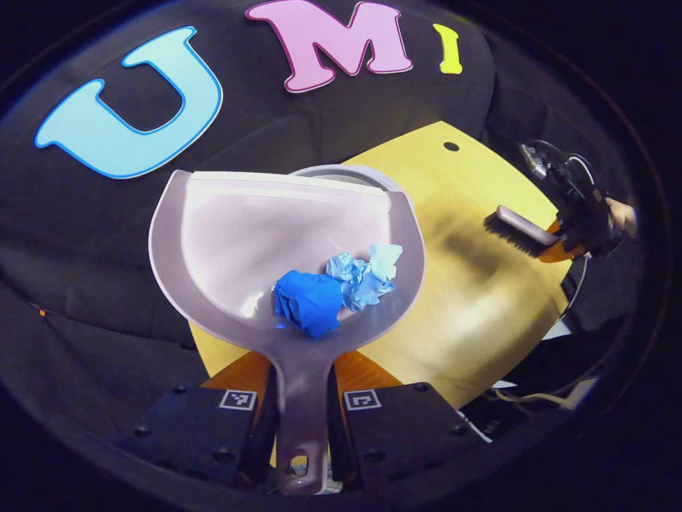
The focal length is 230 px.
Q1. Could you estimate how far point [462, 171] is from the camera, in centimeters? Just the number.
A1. 43.3

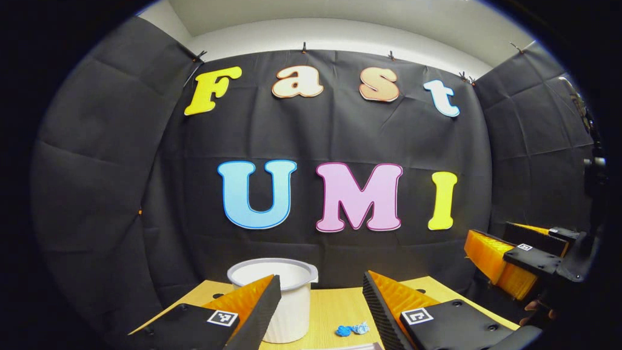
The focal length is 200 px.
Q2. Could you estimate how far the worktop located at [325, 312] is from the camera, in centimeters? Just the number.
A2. 49.5

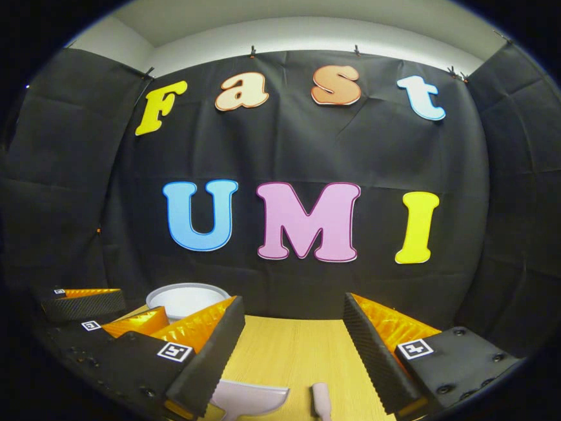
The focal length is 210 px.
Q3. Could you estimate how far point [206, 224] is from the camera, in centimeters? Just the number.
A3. 44.8

